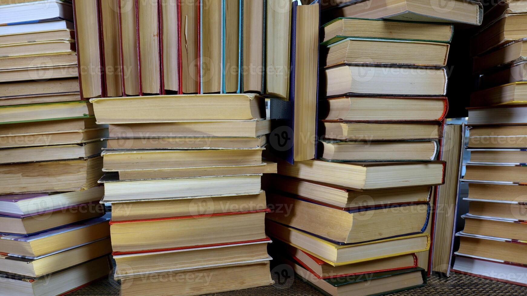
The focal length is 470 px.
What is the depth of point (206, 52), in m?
0.56
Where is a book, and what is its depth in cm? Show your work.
Pixel: (179, 108)
Endpoints: (95, 110), (263, 107)
Size in pixels = √((263 − 95)² + (110 − 107)²) = 168 px
Actual size ≈ 20.0 cm
Depth = focal length × actual size / size in pixels = 470 × 20.0 / 168 = 56.0 cm
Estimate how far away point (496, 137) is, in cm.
63.1
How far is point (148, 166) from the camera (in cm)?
56.2
